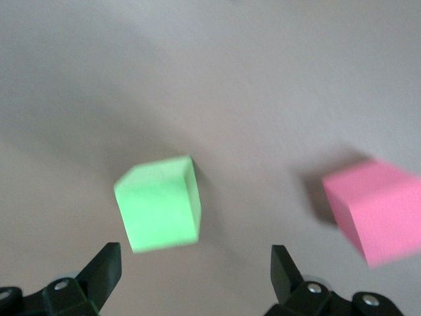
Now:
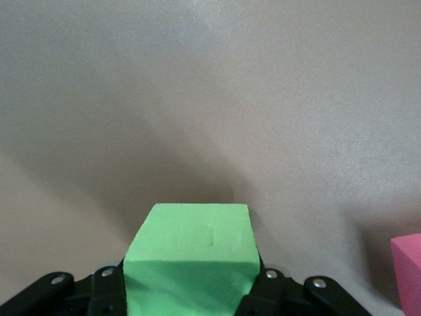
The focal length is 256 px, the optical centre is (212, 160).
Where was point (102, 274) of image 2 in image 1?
on the gripper
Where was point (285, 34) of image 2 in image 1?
[232, 61]
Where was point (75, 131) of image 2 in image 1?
[101, 143]
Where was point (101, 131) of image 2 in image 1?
[119, 140]
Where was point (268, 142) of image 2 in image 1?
[233, 131]
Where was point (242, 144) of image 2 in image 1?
[216, 135]
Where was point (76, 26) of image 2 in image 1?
[94, 72]
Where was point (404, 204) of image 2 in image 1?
[327, 159]
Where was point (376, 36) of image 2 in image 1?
[289, 55]
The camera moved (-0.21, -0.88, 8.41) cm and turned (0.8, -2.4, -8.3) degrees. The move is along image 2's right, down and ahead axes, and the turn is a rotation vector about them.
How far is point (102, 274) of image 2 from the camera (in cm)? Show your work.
In image 1: it moves with the camera, so can't triangulate
Depth ≈ 11.2 cm
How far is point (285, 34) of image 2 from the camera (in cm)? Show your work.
In image 1: (232, 61)
Lens distortion: small
Corrected for the turn = (232, 61) rotated by (-0.8, 2.4, 8.3) degrees = (257, 69)
Shift in y = 69 - 34 = 35 px
Pixels from centre = 69 - 160 = -91 px
Depth = (focal length * move down - pixels from centre * move ahead) / shift = (256 * (-0.88) - (-91) * 8.41) / 35 = (-225.28 - (-765.31)) / 35 = 540.03 / 35 = 15.4 cm
